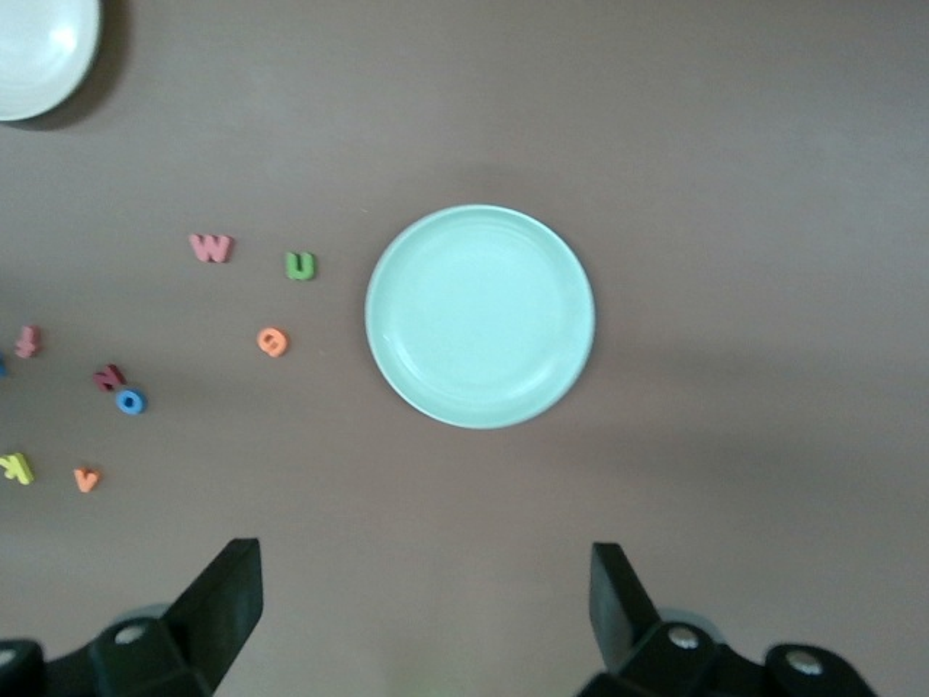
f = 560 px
> Before approaching the blue plate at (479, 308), how far must I move horizontally and vertically to be lined up? (Unit: millimetres) Return JSON. Count left and up as positive.
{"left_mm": -25, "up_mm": 57}
> How far does the blue plate lie from the point of view of this shot? (Unit: millimetres) Return JSON.
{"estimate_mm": 511}
